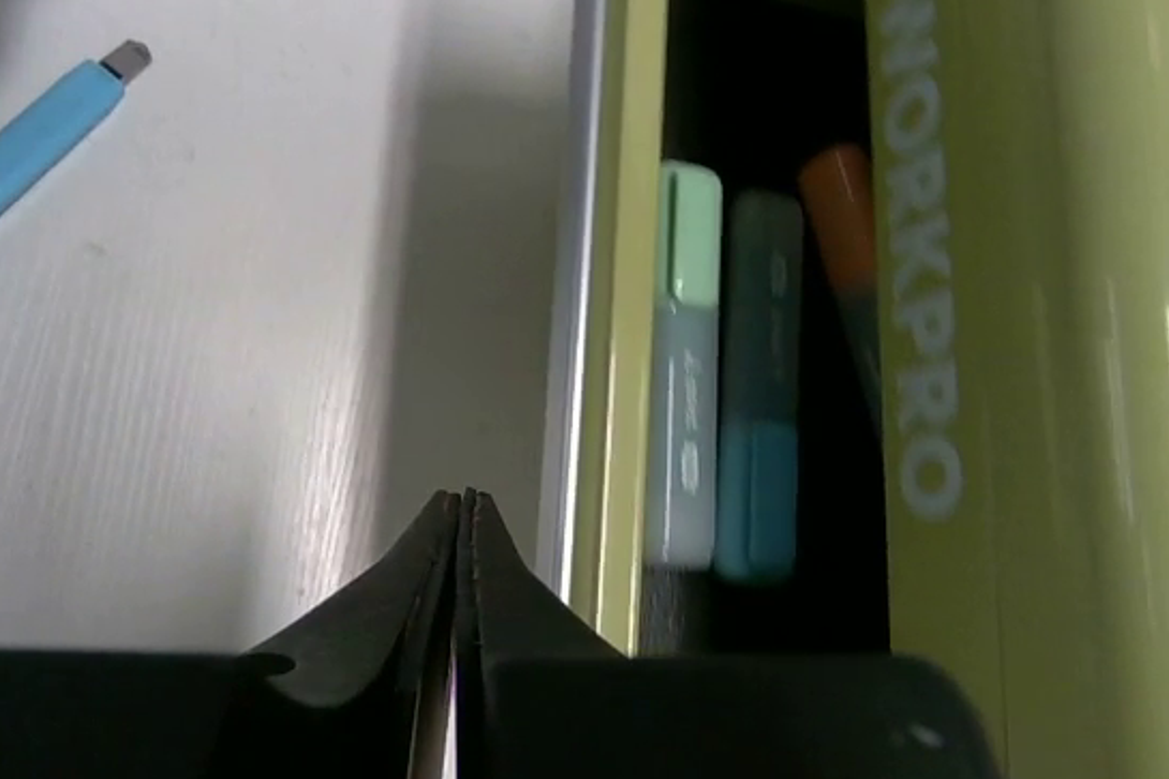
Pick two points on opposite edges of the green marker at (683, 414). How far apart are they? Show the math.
True span ~ 11.6 cm
Edges: (678, 570), (692, 166)
Apparent span = sqrt((692 - 678)**2 + (570 - 166)**2) = 404 px
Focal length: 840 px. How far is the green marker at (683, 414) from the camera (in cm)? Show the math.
Depth = focal length * true span / apparent span = 840 * 11.6 / 404 = 24.1 cm
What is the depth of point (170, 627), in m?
0.278
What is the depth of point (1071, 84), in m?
0.161
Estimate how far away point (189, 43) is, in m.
0.309
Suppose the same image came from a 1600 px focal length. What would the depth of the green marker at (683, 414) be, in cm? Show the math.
Depth = focal length * true span / apparent span = 1600 * 11.6 / 404 = 45.9 cm
